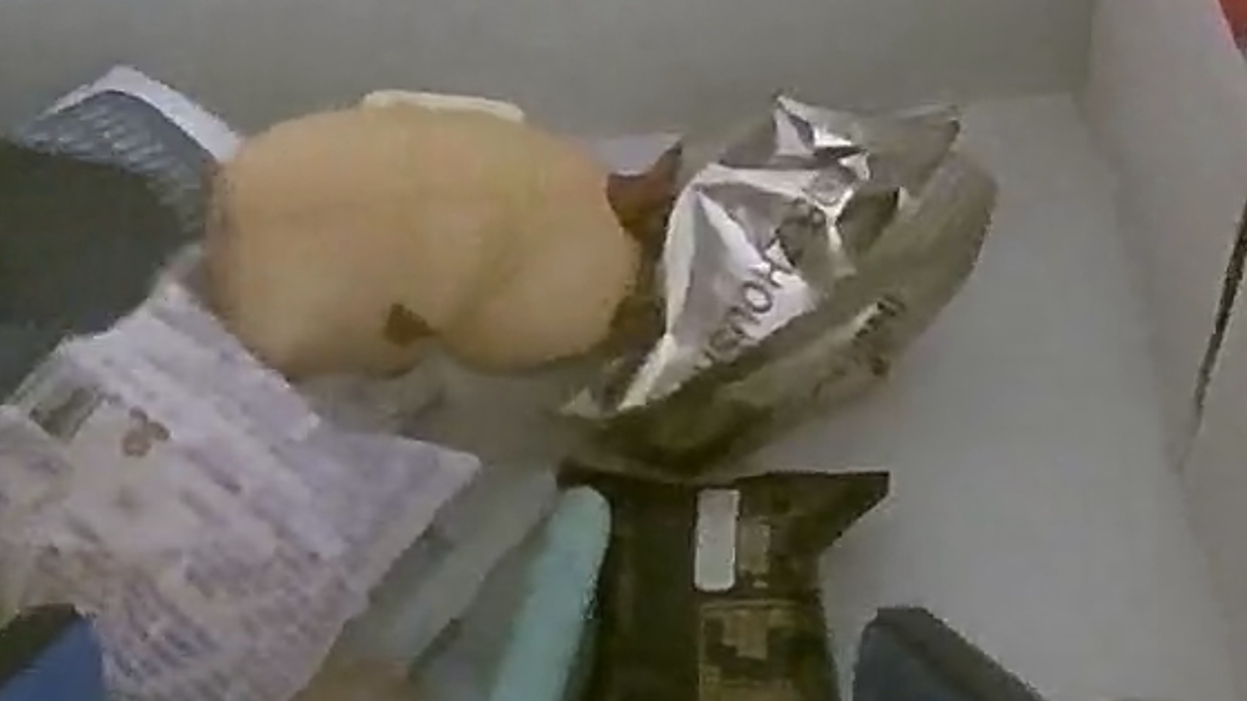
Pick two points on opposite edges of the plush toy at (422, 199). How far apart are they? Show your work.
Physical size ~ 4.2 cm
Endpoints: (419, 98), (427, 347)
Apparent size = sqrt((427 - 419)**2 + (347 - 98)**2) = 249 px
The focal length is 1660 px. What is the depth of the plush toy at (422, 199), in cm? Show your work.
Depth = focal length * physical size / apparent size = 1660 * 4.2 / 249 = 28.0 cm
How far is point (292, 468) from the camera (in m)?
0.242
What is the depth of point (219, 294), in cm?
26.1
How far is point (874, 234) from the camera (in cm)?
27.8
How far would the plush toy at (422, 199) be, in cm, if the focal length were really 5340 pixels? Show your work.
Depth = focal length * physical size / apparent size = 5340 * 4.2 / 249 = 90.1 cm
